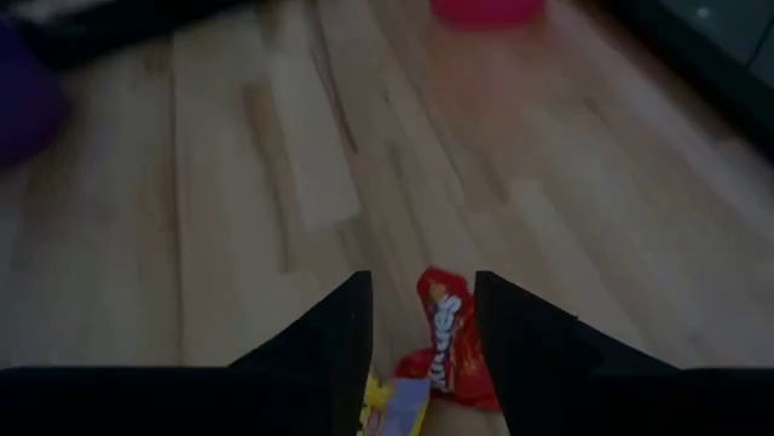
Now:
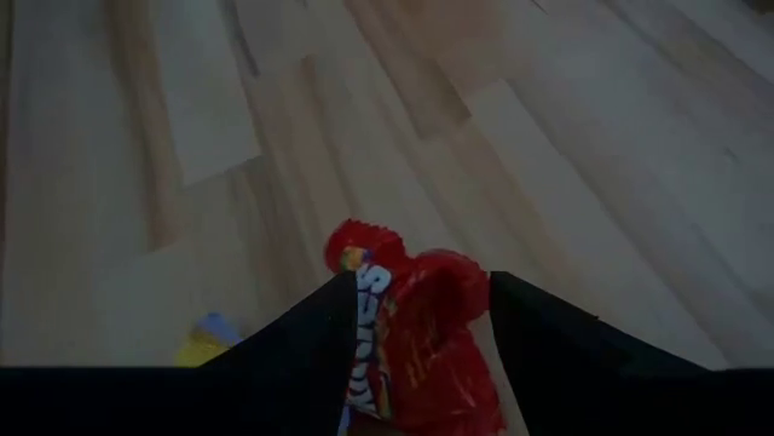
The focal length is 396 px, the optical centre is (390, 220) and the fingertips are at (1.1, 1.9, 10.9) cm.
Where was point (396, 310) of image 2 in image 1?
[463, 324]
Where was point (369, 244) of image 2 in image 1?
[448, 281]
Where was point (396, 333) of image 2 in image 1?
[460, 338]
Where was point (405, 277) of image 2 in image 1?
[468, 305]
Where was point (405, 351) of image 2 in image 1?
[463, 350]
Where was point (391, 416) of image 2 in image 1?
[454, 389]
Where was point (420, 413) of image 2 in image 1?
[469, 391]
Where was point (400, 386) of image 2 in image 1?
[460, 372]
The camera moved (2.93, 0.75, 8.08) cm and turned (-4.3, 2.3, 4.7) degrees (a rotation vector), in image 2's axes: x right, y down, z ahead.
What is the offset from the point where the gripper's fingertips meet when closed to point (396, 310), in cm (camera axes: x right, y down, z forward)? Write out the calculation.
Same point in image 1: (463, 324)
Lens distortion: small
With the camera's turn undone = (463, 324) rotated by (4.3, -2.3, -4.7) degrees = (453, 287)
Shift in x = 453 - 396 = 57 px
Pixels from centre = 453 - 390 = 63 px
Depth = (focal length * move right - pixels from centre * move ahead) / shift = (396 * 2.93 - 63 * 8.08) / 57 = (1160.28 - 509.04) / 57 = 651.24 / 57 = 11.4 cm
Right of the camera = (x - centre x) * depth / focal length = (396 - 390) * 11.4 / 396 = 0.2 cm
Down from the camera = (y - centre y) * depth / focal length = (310 - 220) * 11.4 / 396 = 2.6 cm
Offset = (right, down, depth) - fingertips = (0.2, 2.6, 11.4) - (1.1, 1.9, 10.9) = (-0.9, 0.7, 0.5) cm
Would the fingertips close on that exact spot? yes
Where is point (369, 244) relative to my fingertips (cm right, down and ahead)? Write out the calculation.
Same point in image 1: (448, 281)
Lens distortion: small
With the camera's turn undone = (448, 281) rotated by (4.3, -2.3, -4.7) degrees = (435, 246)
Shift in x = 435 - 369 = 66 px
Pixels from centre = 435 - 390 = 45 px
Depth = (focal length * move right - pixels from centre * move ahead) / shift = (396 * 2.93 - 45 * 8.08) / 66 = (1160.28 - 363.6) / 66 = 796.68 / 66 = 12.1 cm
Right of the camera = (x - centre x) * depth / focal length = (369 - 390) * 12.1 / 396 = -0.6 cm
Down from the camera = (y - centre y) * depth / focal length = (244 - 220) * 12.1 / 396 = 0.7 cm
Offset = (right, down, depth) - fingertips = (-0.6, 0.7, 12.1) - (1.1, 1.9, 10.9) = (-1.7, -1.2, 1.2) cm
Would the fingertips close on that exact spot? no
